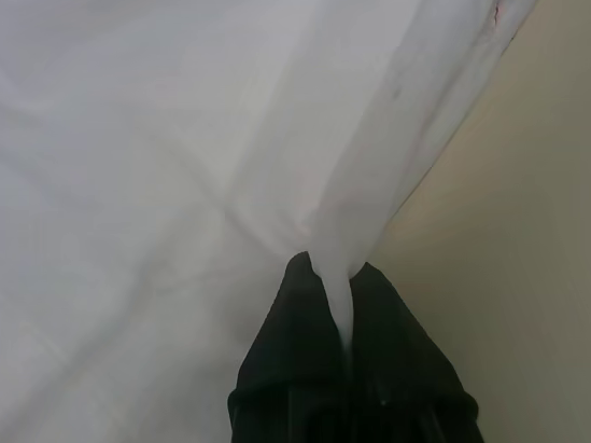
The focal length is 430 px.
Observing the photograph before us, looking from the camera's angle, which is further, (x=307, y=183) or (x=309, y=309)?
(x=307, y=183)

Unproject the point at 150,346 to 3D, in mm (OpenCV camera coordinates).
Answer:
(-32, 28, 93)

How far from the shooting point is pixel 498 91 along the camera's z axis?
111mm

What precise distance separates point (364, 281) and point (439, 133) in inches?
2.07

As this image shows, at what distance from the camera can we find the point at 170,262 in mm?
103

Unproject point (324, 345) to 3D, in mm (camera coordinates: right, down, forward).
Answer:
(4, 18, 61)

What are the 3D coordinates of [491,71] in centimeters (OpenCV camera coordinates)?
(5.1, -3.9, 11.2)

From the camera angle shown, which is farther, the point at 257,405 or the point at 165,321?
the point at 165,321

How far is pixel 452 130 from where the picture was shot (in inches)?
4.20

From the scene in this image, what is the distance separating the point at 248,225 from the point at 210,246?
0.011m

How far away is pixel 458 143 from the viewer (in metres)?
0.106

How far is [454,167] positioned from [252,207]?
5.1 cm

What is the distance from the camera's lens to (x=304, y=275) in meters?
0.072

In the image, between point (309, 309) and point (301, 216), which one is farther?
point (301, 216)

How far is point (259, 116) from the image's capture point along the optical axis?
0.118 meters

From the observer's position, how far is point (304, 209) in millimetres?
100

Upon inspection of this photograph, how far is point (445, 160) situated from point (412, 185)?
1.2 cm

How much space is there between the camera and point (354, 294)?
0.227ft

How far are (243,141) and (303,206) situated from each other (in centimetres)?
2.8

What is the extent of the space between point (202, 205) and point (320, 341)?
5.9cm

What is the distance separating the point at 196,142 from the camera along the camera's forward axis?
120 millimetres
